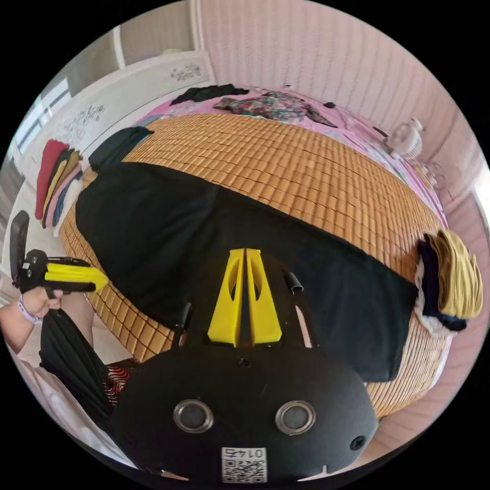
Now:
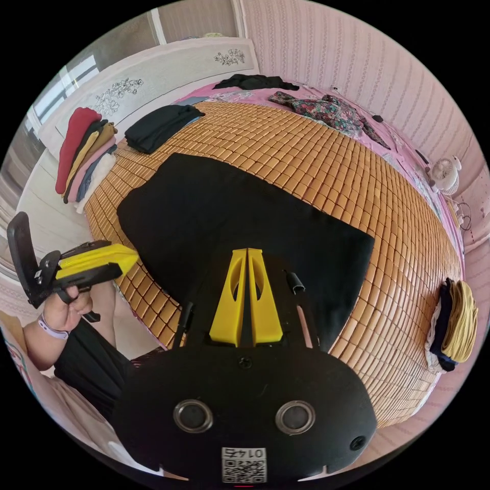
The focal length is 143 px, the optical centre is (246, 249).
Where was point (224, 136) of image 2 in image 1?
[164, 147]
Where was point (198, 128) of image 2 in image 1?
[146, 146]
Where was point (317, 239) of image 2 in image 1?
[228, 214]
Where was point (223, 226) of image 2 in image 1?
[146, 219]
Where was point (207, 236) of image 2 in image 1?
[135, 229]
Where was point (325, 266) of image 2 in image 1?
[236, 236]
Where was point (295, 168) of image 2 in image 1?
[219, 160]
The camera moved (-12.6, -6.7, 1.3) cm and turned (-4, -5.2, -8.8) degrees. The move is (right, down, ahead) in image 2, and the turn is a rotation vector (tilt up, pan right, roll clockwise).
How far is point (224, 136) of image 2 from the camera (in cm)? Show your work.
Same point in image 1: (164, 147)
Lens distortion: too large to triangulate
Depth by eye ~ 36.6 cm
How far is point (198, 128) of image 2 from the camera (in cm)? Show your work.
Same point in image 1: (146, 146)
Lens distortion: too large to triangulate
Depth by eye ~ 40.3 cm
